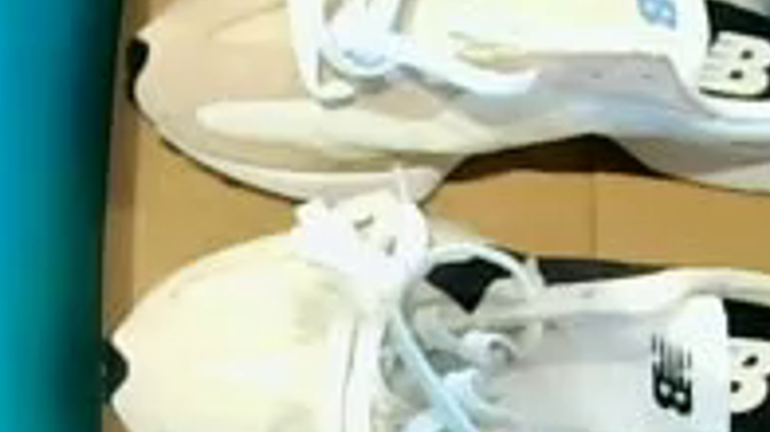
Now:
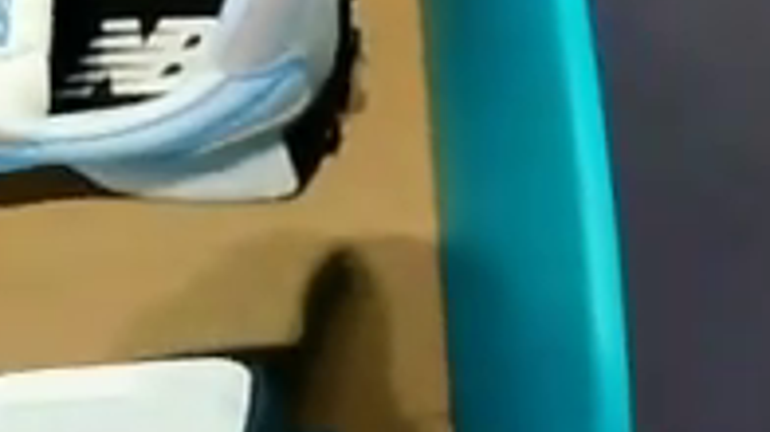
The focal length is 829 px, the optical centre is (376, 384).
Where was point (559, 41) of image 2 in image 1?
out of view
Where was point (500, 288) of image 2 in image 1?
out of view
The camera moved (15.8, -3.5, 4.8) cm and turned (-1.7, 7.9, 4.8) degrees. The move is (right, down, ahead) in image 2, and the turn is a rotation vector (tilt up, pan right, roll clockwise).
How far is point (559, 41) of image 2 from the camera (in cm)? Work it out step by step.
Same point in image 1: out of view, so can't triangulate
Depth ≈ 18.2 cm
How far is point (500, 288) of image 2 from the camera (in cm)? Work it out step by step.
Same point in image 1: out of view, so can't triangulate
Depth ≈ 25.1 cm
